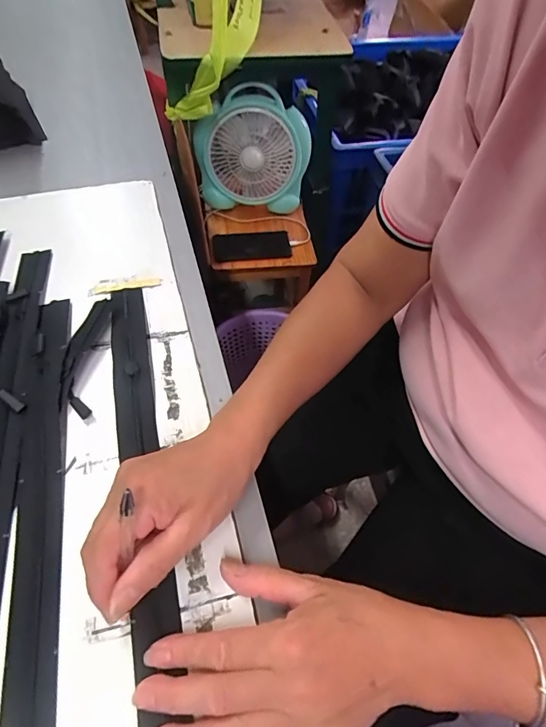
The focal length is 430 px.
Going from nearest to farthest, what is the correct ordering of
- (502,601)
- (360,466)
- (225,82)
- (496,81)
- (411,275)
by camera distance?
(496,81), (411,275), (502,601), (360,466), (225,82)

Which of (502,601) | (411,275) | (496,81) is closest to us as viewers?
(496,81)

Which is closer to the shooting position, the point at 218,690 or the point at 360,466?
the point at 218,690

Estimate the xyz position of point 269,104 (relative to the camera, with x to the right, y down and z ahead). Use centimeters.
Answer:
(-0.6, -50.4, 83.9)

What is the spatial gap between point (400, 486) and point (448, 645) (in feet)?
0.821

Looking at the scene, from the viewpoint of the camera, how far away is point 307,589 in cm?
27.6

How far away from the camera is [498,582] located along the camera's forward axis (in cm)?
44.1

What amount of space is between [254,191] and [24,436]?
30.62 inches

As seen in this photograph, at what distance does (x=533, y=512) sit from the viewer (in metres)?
0.313

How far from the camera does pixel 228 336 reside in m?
1.014

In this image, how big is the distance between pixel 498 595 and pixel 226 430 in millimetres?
345

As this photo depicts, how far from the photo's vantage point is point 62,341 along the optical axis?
1.273 feet

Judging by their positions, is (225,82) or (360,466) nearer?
(360,466)

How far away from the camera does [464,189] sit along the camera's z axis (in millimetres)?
269

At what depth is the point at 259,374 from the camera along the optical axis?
34.9 cm

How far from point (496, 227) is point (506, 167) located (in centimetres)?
3.4

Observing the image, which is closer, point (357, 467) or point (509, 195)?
point (509, 195)

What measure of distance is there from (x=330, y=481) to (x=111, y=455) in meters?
0.280

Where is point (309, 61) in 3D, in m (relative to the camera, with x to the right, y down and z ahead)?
(0.064, -0.530, 0.757)

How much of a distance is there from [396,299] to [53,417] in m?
0.313

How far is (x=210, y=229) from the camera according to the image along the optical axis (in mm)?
961

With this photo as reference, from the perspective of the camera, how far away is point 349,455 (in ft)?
1.735

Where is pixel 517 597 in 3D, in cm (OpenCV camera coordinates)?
(24.2, 23.2, 42.8)
